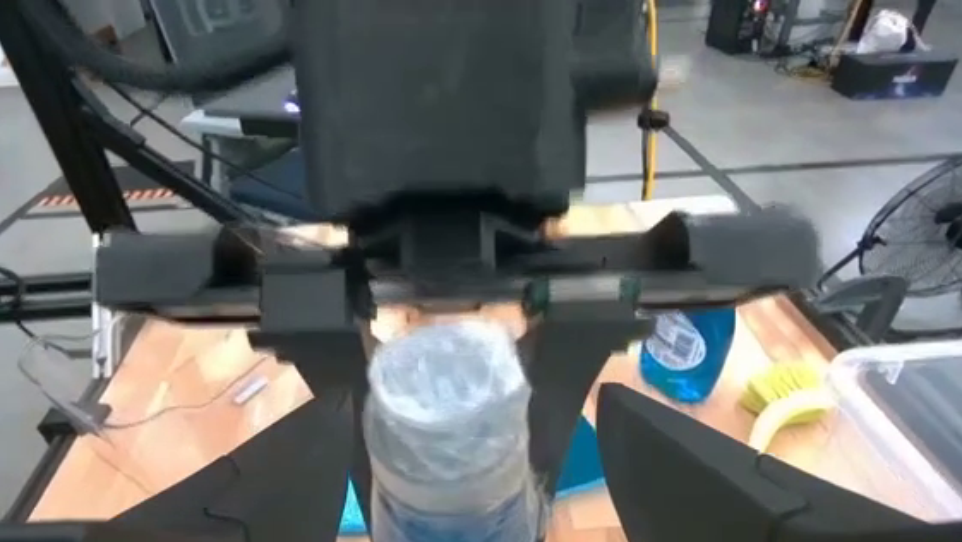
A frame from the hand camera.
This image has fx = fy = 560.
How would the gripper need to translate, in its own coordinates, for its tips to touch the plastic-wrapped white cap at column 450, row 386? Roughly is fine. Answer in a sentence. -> It's 7 millimeters to the left, 10 millimeters up and 10 millimeters back.
